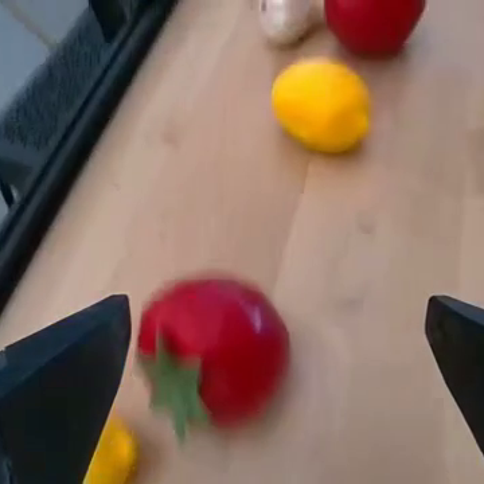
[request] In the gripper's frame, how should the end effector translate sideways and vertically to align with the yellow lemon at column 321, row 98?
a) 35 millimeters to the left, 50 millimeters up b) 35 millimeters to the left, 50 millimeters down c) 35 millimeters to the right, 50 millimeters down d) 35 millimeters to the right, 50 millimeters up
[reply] d
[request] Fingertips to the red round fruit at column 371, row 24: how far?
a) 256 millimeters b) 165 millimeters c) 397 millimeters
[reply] a
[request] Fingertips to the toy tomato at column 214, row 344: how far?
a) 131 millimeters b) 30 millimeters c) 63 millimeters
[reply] c
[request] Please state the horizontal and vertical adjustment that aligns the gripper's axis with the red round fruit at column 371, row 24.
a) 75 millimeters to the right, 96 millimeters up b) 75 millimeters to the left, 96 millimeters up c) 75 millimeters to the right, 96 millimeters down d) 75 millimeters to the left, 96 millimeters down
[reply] a
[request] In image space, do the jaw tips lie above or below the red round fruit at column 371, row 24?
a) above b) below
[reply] b
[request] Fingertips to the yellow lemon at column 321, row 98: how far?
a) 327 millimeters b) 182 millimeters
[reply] b
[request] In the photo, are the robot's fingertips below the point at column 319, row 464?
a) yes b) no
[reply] b
